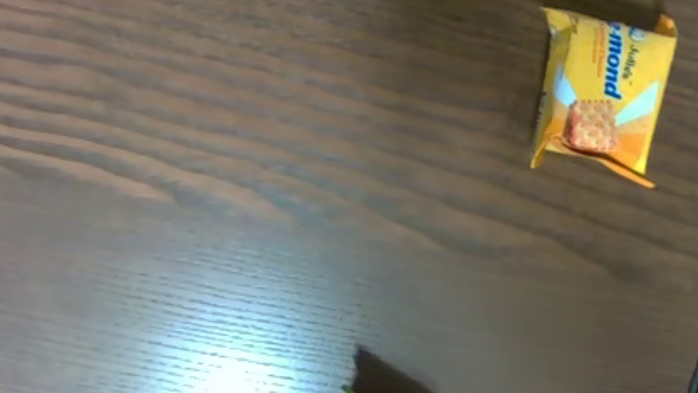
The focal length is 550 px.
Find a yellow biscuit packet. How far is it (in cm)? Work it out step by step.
Position in the image: (609, 59)
Edges: (599, 161), (610, 22)
Apparent size = sqrt((610 - 599)^2 + (161 - 22)^2) = 139 px
Actual size: about 5.9 cm
Depth = focal length * actual size / apparent size = 550 * 5.9 / 139 = 23.3 cm
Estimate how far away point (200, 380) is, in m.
0.27
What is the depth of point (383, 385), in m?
0.28
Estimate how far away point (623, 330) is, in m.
0.28
